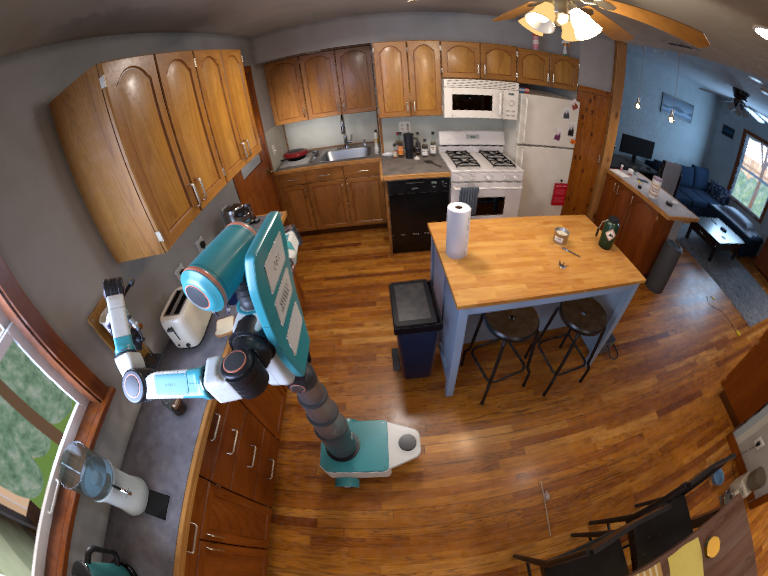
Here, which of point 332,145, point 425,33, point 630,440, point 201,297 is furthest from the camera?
point 332,145

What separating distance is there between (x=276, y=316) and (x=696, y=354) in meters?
3.423

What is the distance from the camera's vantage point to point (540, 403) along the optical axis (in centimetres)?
179.9

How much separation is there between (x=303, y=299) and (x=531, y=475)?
228.7cm

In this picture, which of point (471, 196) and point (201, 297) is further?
point (471, 196)

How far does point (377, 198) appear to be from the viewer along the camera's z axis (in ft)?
10.711

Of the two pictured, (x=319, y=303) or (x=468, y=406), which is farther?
(x=319, y=303)

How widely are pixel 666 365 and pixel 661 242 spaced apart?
4.287 feet

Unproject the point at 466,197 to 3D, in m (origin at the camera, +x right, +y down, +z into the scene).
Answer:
(0.745, -0.817, 2.610)

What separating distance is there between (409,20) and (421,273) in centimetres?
249.5

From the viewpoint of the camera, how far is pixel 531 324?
5.056ft

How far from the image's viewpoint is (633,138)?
311.9 centimetres

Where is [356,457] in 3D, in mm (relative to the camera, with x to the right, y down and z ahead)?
(-149, 919, 1477)

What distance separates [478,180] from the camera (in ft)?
8.462

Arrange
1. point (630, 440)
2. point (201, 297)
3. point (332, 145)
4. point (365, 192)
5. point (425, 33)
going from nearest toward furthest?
1. point (201, 297)
2. point (630, 440)
3. point (425, 33)
4. point (365, 192)
5. point (332, 145)

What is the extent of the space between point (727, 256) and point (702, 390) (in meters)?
3.427

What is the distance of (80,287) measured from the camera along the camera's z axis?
74.3 centimetres

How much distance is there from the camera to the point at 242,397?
651mm

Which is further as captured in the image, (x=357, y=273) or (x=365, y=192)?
(x=365, y=192)

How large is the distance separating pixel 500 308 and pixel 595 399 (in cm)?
123.5

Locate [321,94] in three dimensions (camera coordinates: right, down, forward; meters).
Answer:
(-0.663, -2.052, 2.746)

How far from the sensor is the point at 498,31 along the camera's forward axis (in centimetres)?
208.2

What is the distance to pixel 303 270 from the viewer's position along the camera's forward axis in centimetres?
311.7
